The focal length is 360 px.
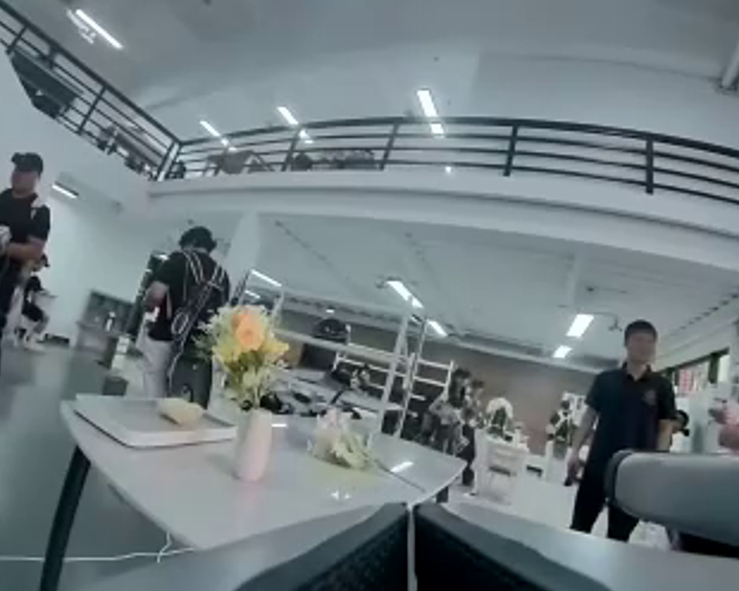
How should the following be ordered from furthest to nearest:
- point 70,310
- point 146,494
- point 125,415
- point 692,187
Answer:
point 70,310 > point 692,187 > point 125,415 > point 146,494

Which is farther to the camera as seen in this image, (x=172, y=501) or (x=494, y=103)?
(x=494, y=103)

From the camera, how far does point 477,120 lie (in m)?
3.313

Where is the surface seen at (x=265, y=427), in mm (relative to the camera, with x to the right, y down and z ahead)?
(-180, 223, 582)

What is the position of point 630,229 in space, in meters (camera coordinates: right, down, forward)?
(1.963, -0.541, 2.329)

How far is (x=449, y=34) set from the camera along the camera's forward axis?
12.783 ft

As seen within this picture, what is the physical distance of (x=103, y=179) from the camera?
439.5 cm

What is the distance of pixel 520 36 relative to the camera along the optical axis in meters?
3.526

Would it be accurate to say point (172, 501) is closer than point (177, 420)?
Yes

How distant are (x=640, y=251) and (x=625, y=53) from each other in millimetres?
2606

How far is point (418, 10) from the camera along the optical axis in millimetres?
3965

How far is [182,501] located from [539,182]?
3004mm

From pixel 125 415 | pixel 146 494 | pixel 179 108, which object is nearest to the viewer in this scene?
pixel 146 494

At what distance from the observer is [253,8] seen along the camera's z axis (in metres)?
4.839

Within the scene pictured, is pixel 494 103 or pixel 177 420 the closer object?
pixel 177 420

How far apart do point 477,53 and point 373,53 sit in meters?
1.399

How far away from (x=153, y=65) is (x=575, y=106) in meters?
7.557

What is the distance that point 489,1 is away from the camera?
11.621 feet

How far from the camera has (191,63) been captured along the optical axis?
5.967 m

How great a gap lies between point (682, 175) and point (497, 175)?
1.688 metres

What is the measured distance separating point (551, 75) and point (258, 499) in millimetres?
4669

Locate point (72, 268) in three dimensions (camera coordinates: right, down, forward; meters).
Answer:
(-4.766, -0.526, 5.022)

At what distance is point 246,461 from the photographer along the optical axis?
1.834 ft
